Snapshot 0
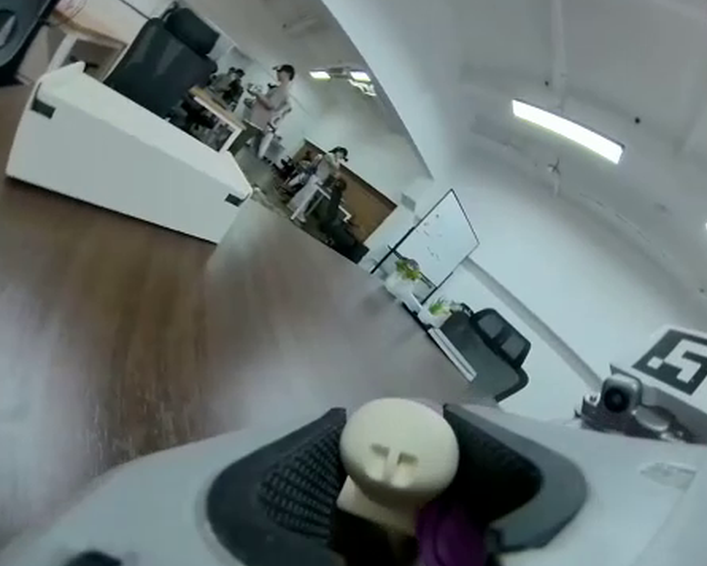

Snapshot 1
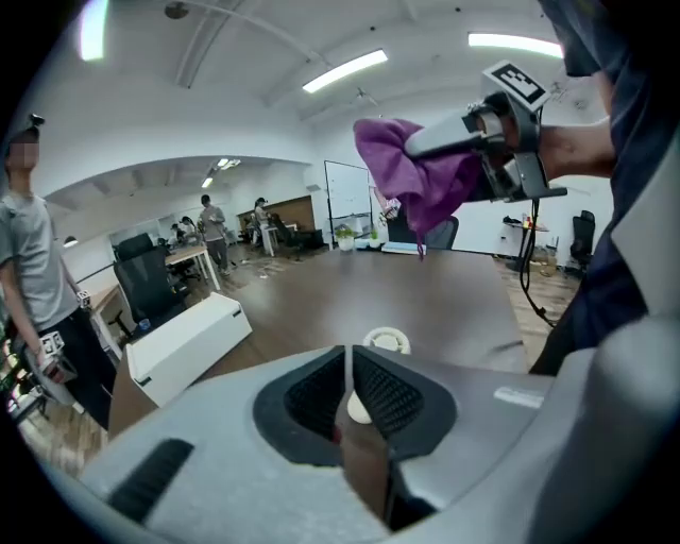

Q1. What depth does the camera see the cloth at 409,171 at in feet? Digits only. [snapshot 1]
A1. 0.4

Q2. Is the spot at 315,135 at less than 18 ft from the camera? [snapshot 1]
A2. yes

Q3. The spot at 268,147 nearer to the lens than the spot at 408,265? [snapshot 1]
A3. no

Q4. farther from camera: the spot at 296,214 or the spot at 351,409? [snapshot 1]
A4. spot at 296,214

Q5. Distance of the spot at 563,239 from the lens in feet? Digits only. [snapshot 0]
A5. 8.1

